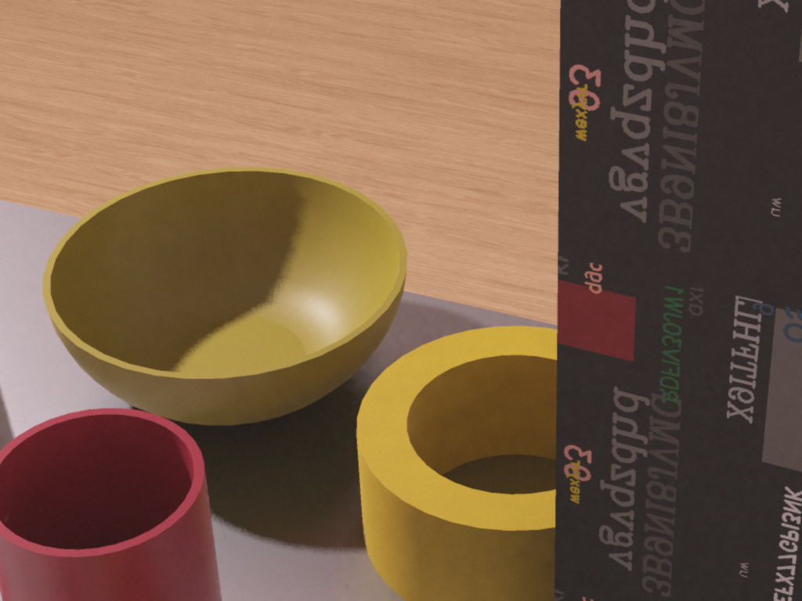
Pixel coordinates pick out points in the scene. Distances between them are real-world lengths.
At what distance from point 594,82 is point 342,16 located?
2.525 m

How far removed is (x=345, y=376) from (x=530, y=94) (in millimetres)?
2068

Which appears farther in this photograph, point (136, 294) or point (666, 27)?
point (136, 294)

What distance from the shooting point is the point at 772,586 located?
558mm

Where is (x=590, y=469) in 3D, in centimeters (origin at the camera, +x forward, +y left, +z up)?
(56.2, -5.4, -4.9)

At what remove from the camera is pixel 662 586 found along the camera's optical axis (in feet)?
1.891

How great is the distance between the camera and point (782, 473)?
53.2cm

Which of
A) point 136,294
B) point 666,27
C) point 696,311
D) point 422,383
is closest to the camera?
point 666,27

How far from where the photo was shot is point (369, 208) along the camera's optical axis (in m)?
0.794

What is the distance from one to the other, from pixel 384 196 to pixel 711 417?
2051 millimetres

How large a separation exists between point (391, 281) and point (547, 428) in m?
0.092

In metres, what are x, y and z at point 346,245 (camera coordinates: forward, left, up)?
(0.809, 0.023, 0.023)

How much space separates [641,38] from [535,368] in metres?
0.258

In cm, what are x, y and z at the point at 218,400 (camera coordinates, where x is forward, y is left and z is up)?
(71.4, 6.7, -3.7)

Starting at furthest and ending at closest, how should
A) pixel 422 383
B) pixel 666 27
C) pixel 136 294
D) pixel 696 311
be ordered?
1. pixel 136 294
2. pixel 422 383
3. pixel 696 311
4. pixel 666 27

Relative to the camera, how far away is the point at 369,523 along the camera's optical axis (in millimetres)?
688

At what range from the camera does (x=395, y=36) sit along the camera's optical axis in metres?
2.923

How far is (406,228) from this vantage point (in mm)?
2509

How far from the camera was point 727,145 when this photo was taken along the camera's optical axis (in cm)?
48.1

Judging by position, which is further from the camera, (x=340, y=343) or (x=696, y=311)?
(x=340, y=343)

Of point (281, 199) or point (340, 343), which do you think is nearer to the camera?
point (340, 343)

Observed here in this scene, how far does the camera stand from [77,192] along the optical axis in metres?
2.611

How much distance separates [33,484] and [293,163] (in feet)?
6.783
